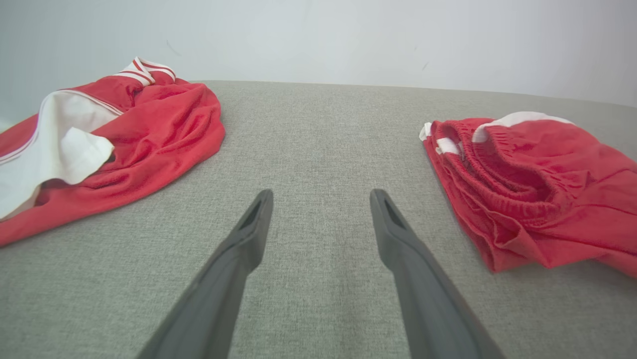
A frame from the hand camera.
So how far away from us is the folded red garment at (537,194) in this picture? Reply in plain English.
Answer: Estimated at 0.163 metres.
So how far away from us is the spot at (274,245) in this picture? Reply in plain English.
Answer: Estimated at 0.171 metres.
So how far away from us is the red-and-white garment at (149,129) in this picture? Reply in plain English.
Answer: Estimated at 0.230 metres.
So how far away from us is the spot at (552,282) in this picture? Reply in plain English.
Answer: Estimated at 0.158 metres.
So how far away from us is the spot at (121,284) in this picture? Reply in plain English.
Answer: Estimated at 0.150 metres.
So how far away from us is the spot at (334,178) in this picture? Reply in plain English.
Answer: Estimated at 0.215 metres.
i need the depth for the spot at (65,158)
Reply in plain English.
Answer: 0.181 metres, roughly.
